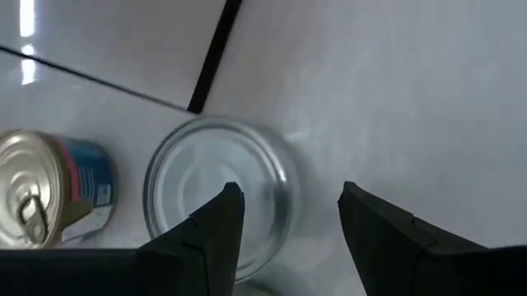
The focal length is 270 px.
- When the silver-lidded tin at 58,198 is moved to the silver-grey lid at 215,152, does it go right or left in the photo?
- right
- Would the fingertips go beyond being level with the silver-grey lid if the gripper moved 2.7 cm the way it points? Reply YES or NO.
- NO
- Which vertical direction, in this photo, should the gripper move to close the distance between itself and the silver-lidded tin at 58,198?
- down
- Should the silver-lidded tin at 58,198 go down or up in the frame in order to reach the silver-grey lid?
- up
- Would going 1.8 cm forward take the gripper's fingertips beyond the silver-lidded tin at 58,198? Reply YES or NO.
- NO
